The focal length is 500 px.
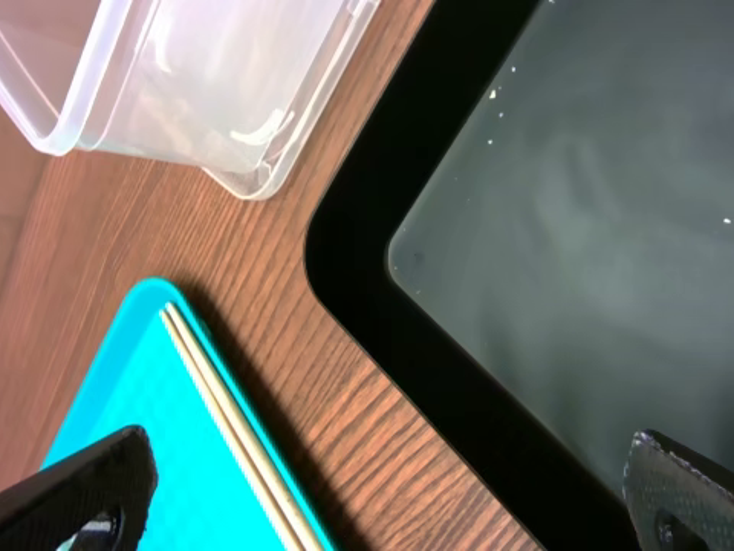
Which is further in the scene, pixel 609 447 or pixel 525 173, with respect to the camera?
pixel 525 173

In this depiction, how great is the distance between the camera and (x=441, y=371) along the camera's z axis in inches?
7.19

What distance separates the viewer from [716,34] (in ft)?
0.483

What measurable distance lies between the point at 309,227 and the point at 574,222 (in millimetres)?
95

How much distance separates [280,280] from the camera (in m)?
0.261

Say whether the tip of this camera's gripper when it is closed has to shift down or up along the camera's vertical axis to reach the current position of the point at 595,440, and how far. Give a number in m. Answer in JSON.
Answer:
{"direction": "down", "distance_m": 0.021}

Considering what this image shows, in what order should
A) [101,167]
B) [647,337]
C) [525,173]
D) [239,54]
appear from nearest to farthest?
[647,337]
[525,173]
[239,54]
[101,167]

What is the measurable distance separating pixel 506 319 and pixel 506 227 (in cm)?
3.5

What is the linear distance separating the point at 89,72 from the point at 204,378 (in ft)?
0.549

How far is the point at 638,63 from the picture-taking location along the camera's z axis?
16.1 centimetres

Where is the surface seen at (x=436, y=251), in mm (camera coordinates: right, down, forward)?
(29, -10, 204)

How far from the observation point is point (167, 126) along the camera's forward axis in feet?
0.682

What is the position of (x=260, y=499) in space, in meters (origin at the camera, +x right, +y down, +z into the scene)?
(-0.052, 0.111, 0.247)

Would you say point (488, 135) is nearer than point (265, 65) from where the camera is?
Yes

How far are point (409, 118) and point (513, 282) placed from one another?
7.2 centimetres

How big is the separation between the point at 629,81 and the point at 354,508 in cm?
20.5

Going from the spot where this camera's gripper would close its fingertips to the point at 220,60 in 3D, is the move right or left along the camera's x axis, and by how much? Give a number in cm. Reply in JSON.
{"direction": "left", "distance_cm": 6.2}

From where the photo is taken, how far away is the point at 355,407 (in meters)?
0.228

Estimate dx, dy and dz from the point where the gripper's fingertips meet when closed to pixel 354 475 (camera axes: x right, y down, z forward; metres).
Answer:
(-0.009, 0.056, 0.131)

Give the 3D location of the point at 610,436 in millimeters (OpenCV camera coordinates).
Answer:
(81, 54, 161)

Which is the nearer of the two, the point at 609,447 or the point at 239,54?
the point at 609,447

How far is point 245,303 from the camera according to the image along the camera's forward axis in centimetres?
27.7

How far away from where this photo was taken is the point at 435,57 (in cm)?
17.2

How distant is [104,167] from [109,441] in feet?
1.175

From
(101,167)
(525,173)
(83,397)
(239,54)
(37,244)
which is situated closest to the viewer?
(525,173)

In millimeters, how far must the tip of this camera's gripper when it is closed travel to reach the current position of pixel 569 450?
102

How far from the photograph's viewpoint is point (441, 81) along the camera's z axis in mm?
180
